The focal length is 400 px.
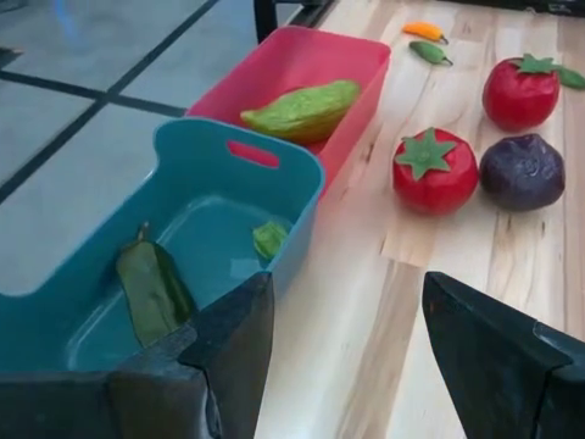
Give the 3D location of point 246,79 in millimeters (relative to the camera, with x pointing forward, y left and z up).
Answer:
(394, 45, 138)

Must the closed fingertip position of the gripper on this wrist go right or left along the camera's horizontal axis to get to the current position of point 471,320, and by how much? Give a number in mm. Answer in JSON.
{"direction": "right", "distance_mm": 20}

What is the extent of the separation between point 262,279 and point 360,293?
20.3cm

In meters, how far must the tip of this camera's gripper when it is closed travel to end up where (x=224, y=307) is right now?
0.039

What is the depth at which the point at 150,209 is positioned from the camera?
1.040 feet

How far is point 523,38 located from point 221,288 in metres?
0.504

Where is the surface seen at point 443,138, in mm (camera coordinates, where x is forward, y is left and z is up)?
(298, -116, 62)

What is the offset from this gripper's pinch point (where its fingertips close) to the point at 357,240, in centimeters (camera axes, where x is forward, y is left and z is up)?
(21.2, -3.8, 0.3)

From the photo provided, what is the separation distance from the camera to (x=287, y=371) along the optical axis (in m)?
0.259

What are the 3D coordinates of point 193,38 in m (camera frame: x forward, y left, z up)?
(2.218, 0.548, 1.004)

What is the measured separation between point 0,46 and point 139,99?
3.601ft

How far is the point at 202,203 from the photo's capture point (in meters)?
0.350

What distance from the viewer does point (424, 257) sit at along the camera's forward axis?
1.003 feet

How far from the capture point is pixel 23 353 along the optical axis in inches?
9.30

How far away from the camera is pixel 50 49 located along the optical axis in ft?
7.361

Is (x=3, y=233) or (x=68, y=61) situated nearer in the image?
(x=3, y=233)

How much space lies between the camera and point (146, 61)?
209.5 centimetres

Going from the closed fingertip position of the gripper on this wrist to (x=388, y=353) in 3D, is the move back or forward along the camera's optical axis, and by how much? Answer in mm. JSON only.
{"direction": "forward", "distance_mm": 153}

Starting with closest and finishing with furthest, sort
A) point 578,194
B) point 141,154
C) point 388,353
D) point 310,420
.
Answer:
point 310,420, point 388,353, point 578,194, point 141,154

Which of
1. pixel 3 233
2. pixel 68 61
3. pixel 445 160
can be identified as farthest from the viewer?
pixel 68 61

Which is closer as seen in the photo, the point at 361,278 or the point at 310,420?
the point at 310,420

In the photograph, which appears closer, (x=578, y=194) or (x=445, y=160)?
(x=445, y=160)

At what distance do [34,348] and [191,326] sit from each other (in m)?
0.229

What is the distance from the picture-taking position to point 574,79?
43.0 cm

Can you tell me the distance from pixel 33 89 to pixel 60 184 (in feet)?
2.498

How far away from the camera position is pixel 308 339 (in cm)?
27.2

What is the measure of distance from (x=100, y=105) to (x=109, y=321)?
6.096 ft
